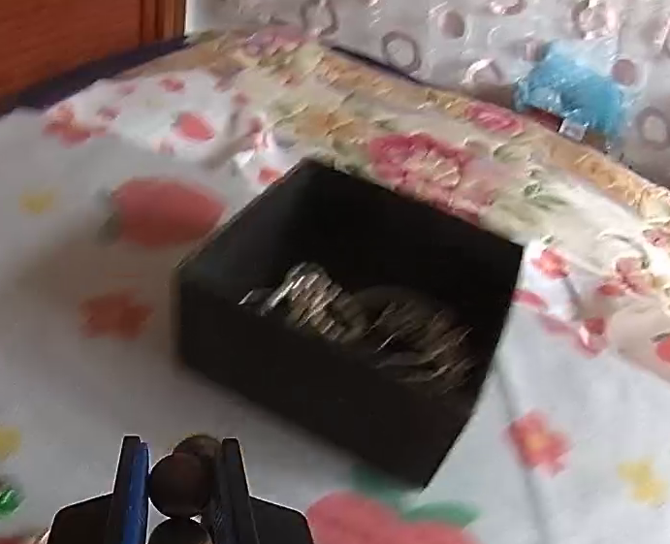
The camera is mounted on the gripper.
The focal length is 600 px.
What's the depth to the surface at [402, 446]? That's 0.226 metres.
Compute the depth of the black box at pixel [338, 375] in camera coordinates. The black box at pixel [338, 375] sits about 0.221 metres away.
I'd like to know the distance between the black box at pixel [338, 375] and the surface at [383, 153]. Best guess: 0.935 metres.
Looking at this photo, what's the depth of the surface at [488, 412]? Approximately 0.281 metres.
